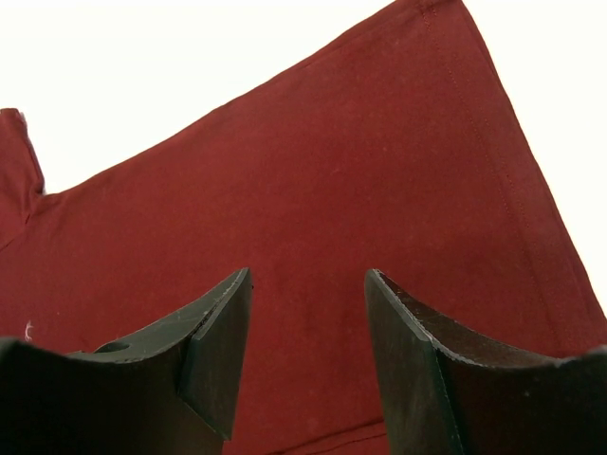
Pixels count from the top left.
How far is the spot at pixel (x=548, y=144) from me, looking through this camera? -> Approx. 21.1 cm
What is the distance between the spot at pixel (x=154, y=270) and the flat red cloth at pixel (x=314, y=191), measured point to point? -> Approx. 14.3 cm
How much distance separates the camera from the spot at pixel (x=34, y=106)? -> Approx. 34.5 cm
